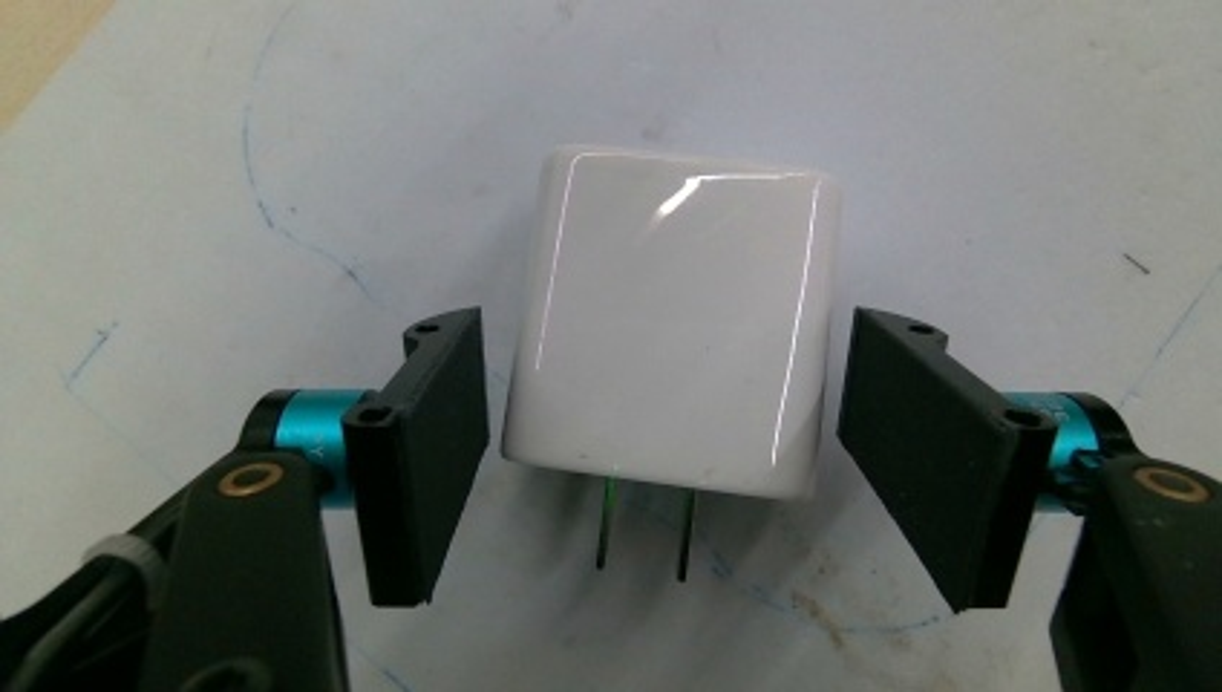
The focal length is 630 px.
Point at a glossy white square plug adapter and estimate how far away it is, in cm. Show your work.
Pixel: (667, 387)
Opposite edges: (655, 480), (694, 160)
Size in pixels = √((694 - 655)² + (480 - 160)²) = 322 px
Actual size ≈ 4.9 cm
Depth = focal length · actual size / size in pixels = 630 · 4.9 / 322 = 9.6 cm
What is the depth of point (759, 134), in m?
0.119
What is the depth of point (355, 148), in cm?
12.4
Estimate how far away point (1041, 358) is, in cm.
11.2
